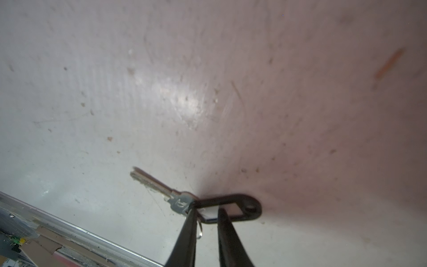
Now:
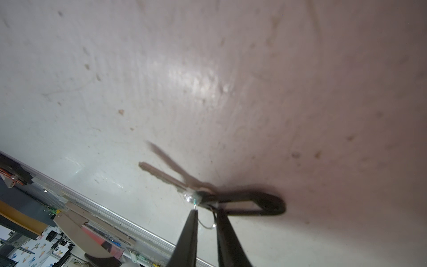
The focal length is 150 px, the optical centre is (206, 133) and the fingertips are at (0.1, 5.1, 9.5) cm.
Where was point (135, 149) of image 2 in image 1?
[120, 169]
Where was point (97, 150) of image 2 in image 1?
[83, 170]
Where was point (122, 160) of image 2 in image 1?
[107, 178]
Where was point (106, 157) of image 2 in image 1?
[91, 176]
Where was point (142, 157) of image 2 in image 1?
[126, 176]
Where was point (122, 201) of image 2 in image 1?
[102, 220]
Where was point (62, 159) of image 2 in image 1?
[40, 180]
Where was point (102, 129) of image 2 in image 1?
[90, 152]
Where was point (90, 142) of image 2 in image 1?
[76, 164]
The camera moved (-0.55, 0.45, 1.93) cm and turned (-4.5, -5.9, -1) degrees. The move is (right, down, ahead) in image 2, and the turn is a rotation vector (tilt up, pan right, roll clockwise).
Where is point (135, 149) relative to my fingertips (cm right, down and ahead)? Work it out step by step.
Same point in image 1: (120, 169)
Lens distortion: small
With the camera's turn undone = (120, 169) rotated by (4.5, 5.9, 1) degrees = (140, 154)
Disparity in x = 140 - 135 = 5 px, too small to triangulate
Estimated depth: about 8.8 cm
Right of the camera = (x - centre x) * depth / focal length = (135 - 206) * 8.8 / 150 = -4.2 cm
Down from the camera = (y - centre y) * depth / focal length = (149 - 133) * 8.8 / 150 = 0.9 cm
From the fingertips = (right, down, depth) - fingertips = (-4.2, 0.9, 8.8) - (0.1, 5.1, 9.5) = (-4.3, -4.2, -0.7) cm
Is that point where the fingertips would close? no
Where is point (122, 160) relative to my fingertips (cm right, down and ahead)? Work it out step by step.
Same point in image 1: (107, 178)
Lens distortion: small
With the camera's turn undone = (107, 178) rotated by (4.5, 5.9, 1) degrees = (129, 162)
Disparity in x = 129 - 122 = 7 px, too small to triangulate
Estimated depth: about 10.4 cm
Right of the camera: about -5.8 cm
Down from the camera: about 1.7 cm
From the fingertips = (right, down, depth) - fingertips = (-5.8, 1.7, 10.4) - (0.1, 5.1, 9.5) = (-5.9, -3.4, 0.9) cm
Is that point where the fingertips would close? no
